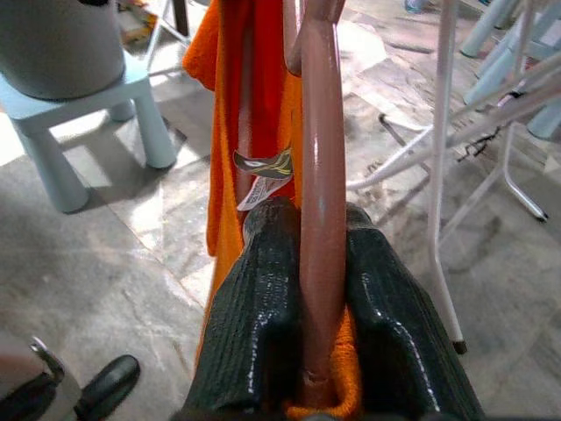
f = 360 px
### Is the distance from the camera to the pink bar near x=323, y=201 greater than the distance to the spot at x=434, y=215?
No.

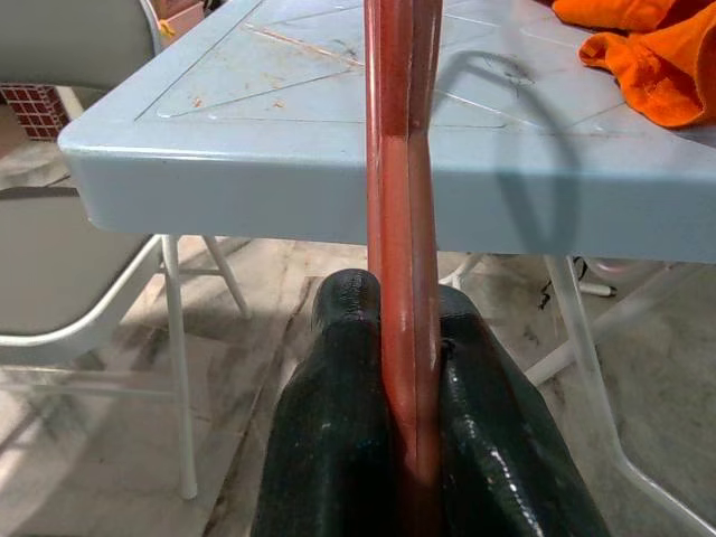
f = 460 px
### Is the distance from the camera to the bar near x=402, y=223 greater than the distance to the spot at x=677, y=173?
No.

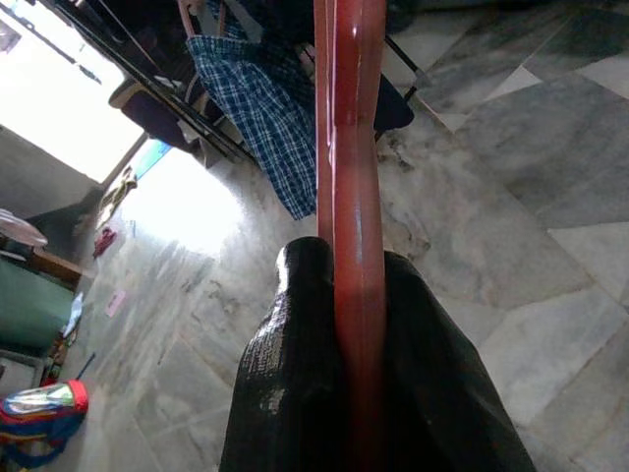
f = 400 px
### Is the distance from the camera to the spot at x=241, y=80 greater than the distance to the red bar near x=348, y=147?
Yes.

